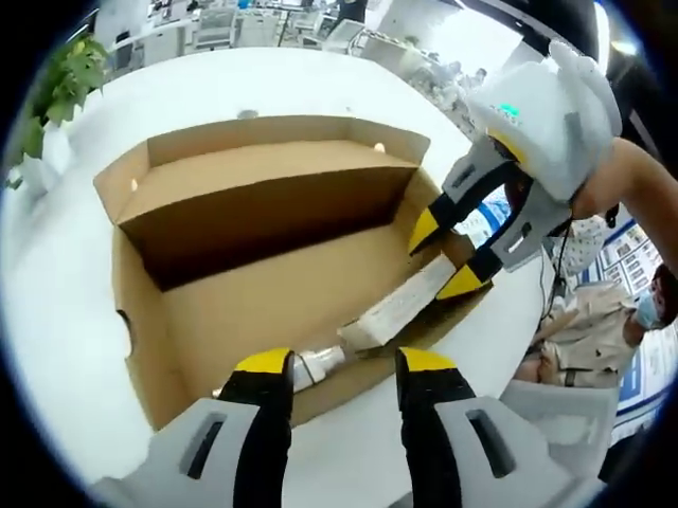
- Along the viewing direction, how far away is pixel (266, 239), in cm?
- The distance between the lens and pixel (266, 239) is 21.0 cm.
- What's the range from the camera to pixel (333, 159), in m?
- Pixel (333, 159) appears at a camera distance of 0.209 m.
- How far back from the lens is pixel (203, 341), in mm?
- The camera is separated from pixel (203, 341) by 156 mm.
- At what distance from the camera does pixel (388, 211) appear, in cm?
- Looking through the camera, pixel (388, 211) is about 28.0 cm away.
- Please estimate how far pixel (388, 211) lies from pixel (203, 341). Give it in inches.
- Measured point to point, pixel (388, 211) and pixel (203, 341) are 10.0 in apart.
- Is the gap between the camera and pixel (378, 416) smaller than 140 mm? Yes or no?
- No
